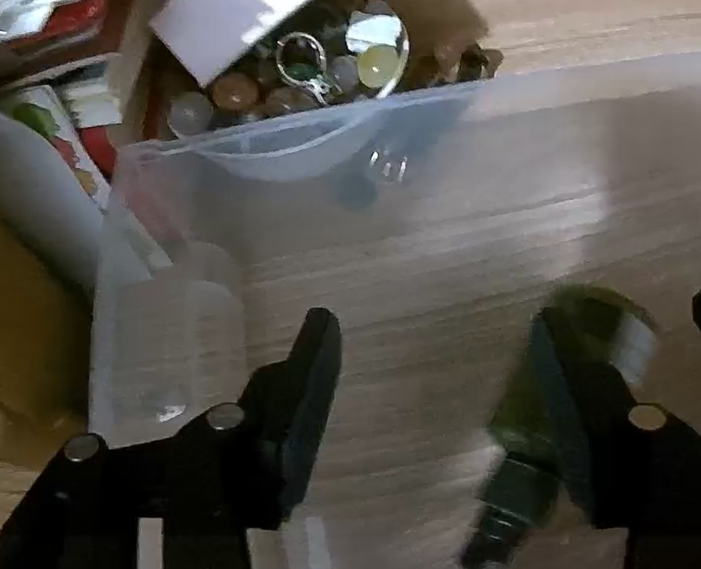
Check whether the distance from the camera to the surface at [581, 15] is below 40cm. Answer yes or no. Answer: yes
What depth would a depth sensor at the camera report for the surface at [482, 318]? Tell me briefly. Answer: It's roughly 18.8cm from the lens.
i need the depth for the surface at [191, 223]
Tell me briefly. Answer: Around 17.8cm.
